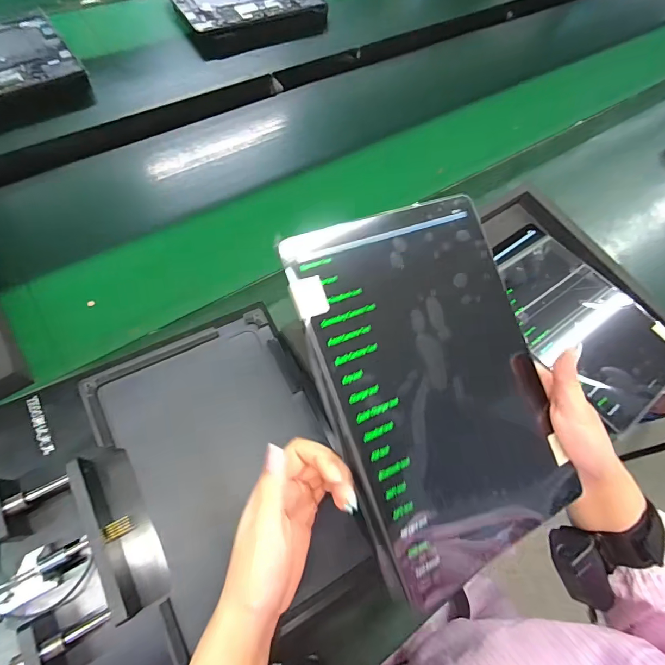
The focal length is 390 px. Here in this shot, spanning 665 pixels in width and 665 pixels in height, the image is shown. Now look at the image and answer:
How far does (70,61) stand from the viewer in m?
0.593

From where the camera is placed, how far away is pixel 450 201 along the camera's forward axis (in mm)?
309

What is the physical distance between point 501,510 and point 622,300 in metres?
0.372

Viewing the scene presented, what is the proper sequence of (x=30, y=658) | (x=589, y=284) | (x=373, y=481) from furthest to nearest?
(x=589, y=284) → (x=30, y=658) → (x=373, y=481)

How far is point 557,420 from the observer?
0.999 feet

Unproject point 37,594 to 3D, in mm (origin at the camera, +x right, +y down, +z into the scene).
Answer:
(-236, 210, 316)

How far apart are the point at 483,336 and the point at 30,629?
39.8 centimetres

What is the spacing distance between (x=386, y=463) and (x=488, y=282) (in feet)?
0.524

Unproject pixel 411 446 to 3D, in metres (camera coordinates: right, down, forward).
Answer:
(0.053, 0.077, 0.267)

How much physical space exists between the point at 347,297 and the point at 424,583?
19.2 centimetres

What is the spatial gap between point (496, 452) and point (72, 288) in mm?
477

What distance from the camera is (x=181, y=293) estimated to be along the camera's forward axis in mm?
474

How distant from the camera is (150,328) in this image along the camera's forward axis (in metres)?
0.451

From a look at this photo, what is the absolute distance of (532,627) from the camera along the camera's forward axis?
282mm

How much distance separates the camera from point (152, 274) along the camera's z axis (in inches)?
18.91

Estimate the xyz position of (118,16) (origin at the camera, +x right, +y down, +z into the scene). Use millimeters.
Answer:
(-385, -569, 709)

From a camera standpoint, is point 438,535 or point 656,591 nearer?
point 438,535

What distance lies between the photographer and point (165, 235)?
50.6cm

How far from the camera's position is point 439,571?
259 millimetres

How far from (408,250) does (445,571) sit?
221 millimetres

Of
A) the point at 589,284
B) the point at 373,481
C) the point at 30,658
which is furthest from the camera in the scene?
the point at 589,284

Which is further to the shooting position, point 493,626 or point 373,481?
point 493,626

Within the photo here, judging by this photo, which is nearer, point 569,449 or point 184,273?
point 569,449
